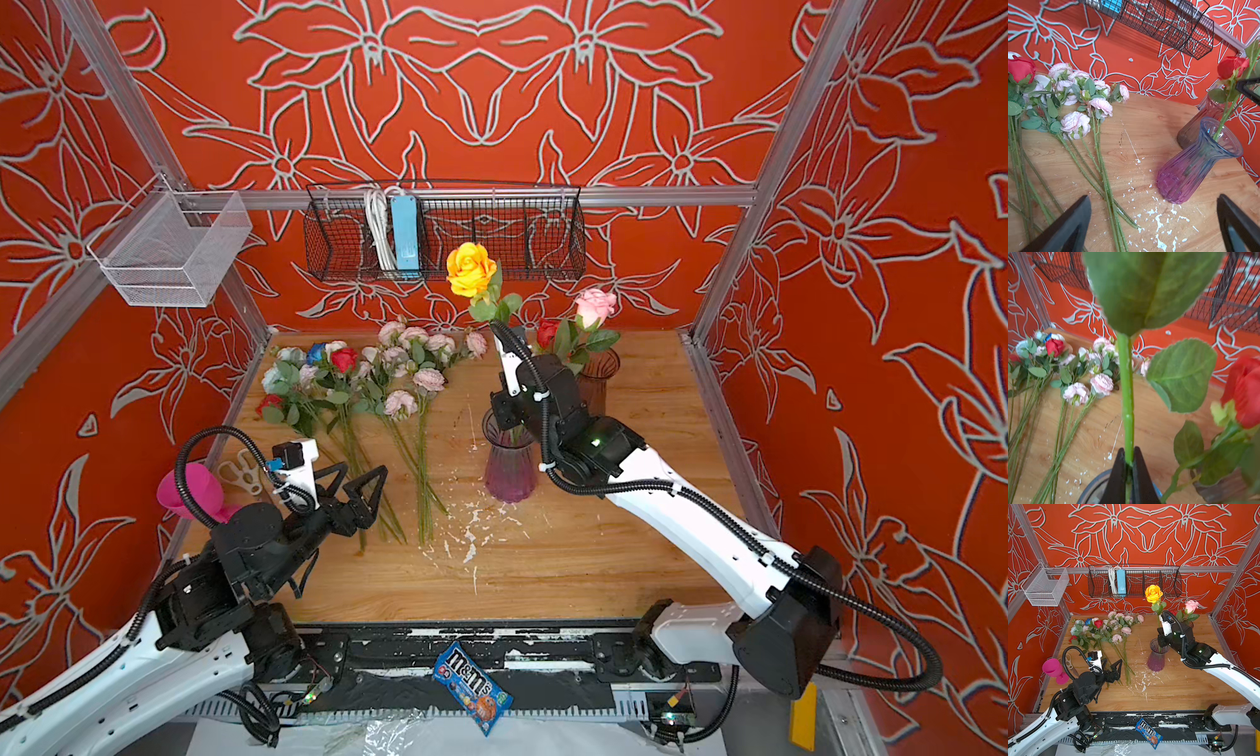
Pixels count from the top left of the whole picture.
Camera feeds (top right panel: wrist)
### Is the gripper currently to the right of the red rose seen at (x=1231, y=66), so that it must move left?
No

### up/down in my cam frame to face the red rose seen at (x=1231, y=66)
up

### how far forward must the claw go to be level with the red rose seen at (x=1231, y=66)
Measure in cm. Roughly is fine. Leave out the unit.
29

